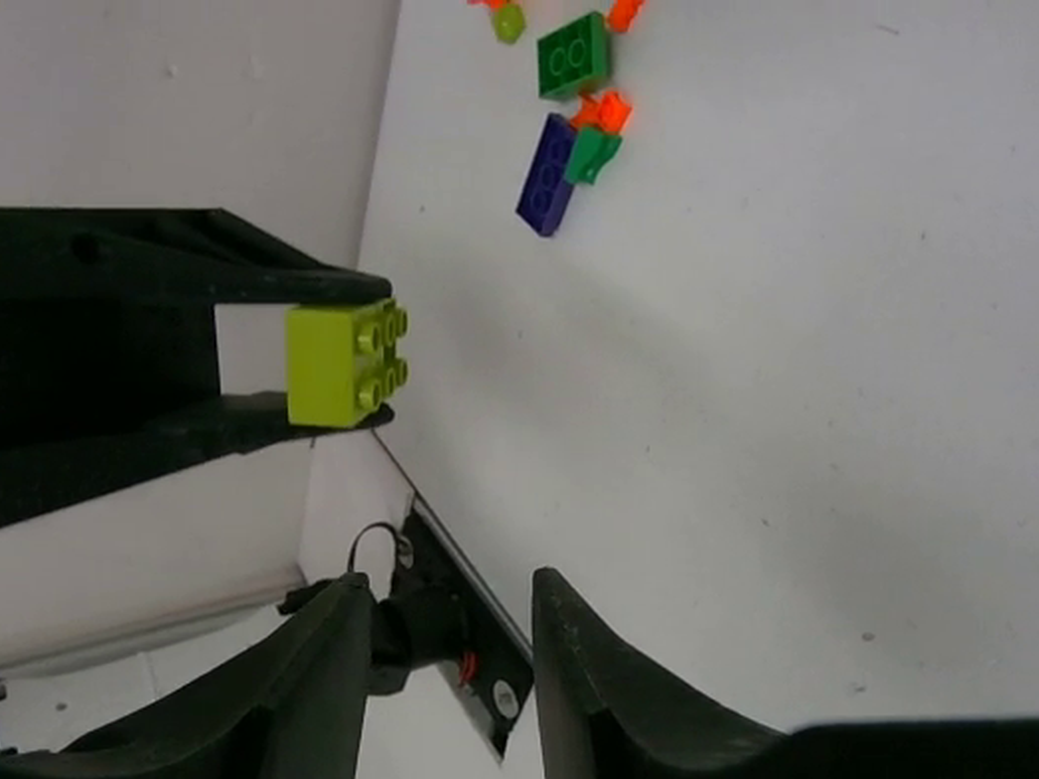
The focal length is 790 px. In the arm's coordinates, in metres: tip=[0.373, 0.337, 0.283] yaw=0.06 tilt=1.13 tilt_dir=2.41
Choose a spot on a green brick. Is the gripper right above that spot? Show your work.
Green brick: at (573, 54)
Going straight down, the gripper lands at: (1029, 462)
Error right in the picture ≈ -0.224 m
Error up in the picture ≈ 0.199 m
Picture right, in the arm's axes = (cos(yaw), sin(yaw)) = (cos(0.06), sin(0.06)) = (0.998, 0.060)
Picture up, in the arm's axes = (-sin(yaw), cos(yaw)) = (-0.060, 0.998)
Move = error right · picture right + error up · picture up = -0.224 · (0.998, 0.060) + 0.199 · (-0.060, 0.998) = (-0.235, 0.185) m
Target = tip + move = (0.373, 0.337) + (-0.235, 0.185) = (0.138, 0.522) m
Distance to move = √((-0.235)² + 0.185²) = 0.299 m
Lined up (within 0.02 m)? 0.299 ≥ 0.02, so no
